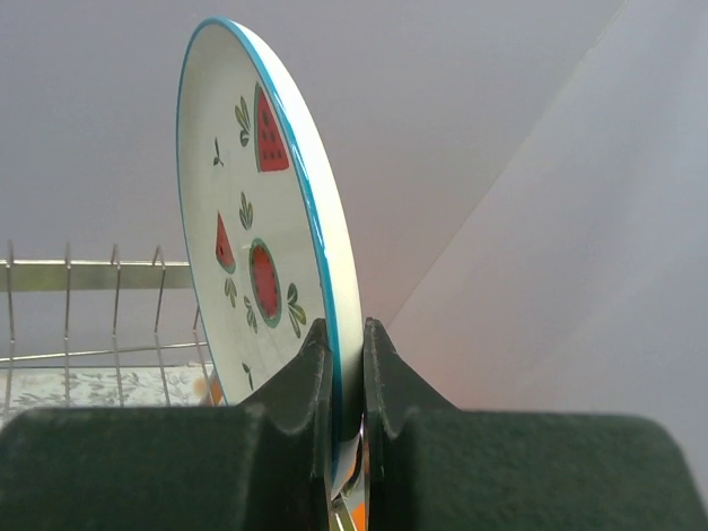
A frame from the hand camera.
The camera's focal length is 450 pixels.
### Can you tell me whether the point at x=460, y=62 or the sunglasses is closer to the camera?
can't see any sunglasses

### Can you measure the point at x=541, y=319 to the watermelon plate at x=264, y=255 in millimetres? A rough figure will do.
435 millimeters

